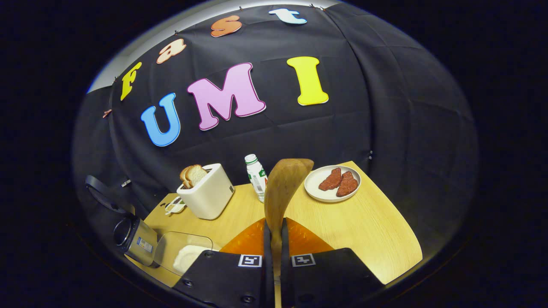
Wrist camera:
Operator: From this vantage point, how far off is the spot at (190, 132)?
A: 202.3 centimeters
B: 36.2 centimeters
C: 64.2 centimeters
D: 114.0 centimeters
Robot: C
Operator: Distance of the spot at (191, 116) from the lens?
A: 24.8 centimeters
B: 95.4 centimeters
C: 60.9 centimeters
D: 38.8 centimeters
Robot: C
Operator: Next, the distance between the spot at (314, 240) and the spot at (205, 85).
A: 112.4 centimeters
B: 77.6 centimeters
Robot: B
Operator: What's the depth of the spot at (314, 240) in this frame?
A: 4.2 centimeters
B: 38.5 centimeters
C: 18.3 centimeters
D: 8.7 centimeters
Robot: D
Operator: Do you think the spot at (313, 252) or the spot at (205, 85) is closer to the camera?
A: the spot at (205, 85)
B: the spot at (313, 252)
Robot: B
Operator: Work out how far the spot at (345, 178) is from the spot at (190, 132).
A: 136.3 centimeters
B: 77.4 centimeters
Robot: B
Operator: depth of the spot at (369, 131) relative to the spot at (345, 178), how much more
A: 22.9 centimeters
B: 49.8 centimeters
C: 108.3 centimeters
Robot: A
